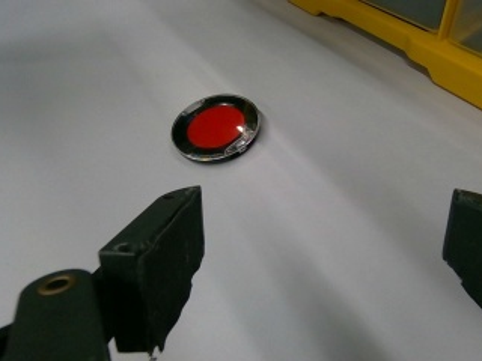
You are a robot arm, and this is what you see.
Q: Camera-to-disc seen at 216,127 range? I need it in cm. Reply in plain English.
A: About 22.9 cm.
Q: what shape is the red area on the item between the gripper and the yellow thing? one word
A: round
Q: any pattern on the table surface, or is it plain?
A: plain, no printed pattern
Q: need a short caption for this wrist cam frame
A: A small round red and black item lies on a pale surface in front of an open gripper, with part of a yellow-framed object behind it.
